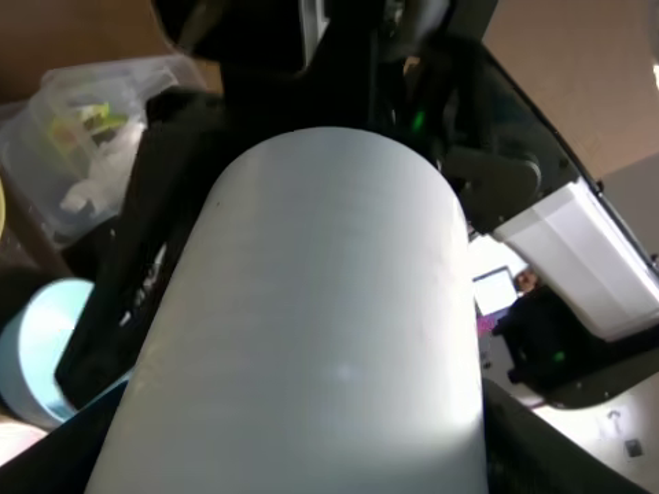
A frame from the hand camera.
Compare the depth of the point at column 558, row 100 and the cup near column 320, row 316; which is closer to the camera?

The cup near column 320, row 316

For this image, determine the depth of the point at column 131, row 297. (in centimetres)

Roughly 11.2cm

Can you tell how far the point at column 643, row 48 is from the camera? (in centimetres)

Roughly 86.1cm

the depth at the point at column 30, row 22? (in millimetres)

Roughly 493mm

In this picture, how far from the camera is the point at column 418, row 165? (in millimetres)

Roughly 105mm

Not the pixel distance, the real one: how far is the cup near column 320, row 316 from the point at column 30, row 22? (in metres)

Roughly 0.611m

